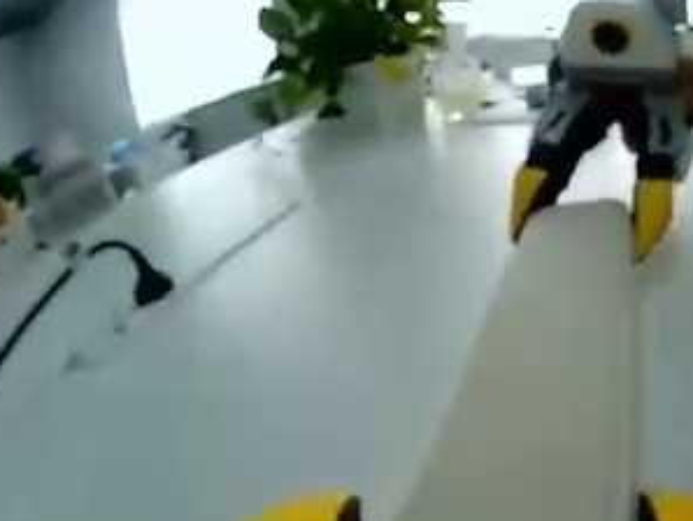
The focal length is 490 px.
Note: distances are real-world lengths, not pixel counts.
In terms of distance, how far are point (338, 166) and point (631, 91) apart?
44.6 centimetres

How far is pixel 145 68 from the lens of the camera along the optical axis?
3.689 m

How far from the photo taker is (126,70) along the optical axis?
3.806 meters

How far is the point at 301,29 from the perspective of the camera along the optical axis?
3.063 ft

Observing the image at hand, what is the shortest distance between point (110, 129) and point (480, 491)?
4.865m

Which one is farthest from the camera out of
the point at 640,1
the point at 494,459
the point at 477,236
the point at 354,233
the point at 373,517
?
the point at 354,233

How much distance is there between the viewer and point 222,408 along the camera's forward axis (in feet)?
0.752

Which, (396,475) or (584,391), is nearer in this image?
(584,391)

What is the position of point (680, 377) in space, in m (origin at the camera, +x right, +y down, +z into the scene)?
(0.127, 0.046, 0.152)

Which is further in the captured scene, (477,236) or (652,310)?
(477,236)

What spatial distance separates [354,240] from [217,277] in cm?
11.9

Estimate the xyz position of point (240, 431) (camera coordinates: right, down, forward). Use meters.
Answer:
(-0.051, 0.074, 0.208)

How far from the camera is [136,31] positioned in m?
3.600

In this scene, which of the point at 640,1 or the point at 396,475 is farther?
the point at 640,1

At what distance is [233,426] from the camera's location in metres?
0.214

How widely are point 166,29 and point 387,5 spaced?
129.24 inches

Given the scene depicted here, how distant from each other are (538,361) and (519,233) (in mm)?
142

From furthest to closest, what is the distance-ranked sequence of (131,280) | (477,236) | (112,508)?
(131,280)
(477,236)
(112,508)

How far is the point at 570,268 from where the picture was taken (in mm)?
185

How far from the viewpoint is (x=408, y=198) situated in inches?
17.76

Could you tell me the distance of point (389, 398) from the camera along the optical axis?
7.90 inches

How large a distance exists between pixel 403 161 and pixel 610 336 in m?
0.490

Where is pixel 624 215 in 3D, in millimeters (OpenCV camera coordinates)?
(145, -26, 228)
